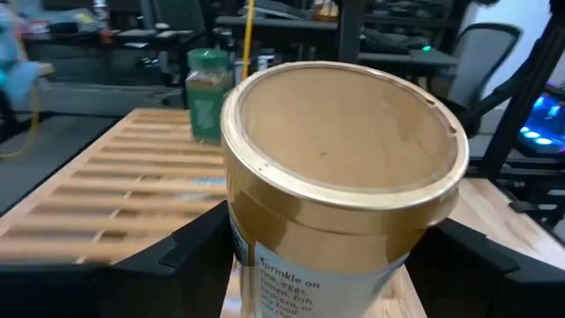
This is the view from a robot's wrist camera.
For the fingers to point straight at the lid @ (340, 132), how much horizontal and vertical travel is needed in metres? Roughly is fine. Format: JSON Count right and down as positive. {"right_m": 0.01, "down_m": -0.03}
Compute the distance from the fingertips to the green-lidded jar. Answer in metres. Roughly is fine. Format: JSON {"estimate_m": 0.26}
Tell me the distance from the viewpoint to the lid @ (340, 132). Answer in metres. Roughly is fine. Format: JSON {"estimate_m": 0.11}
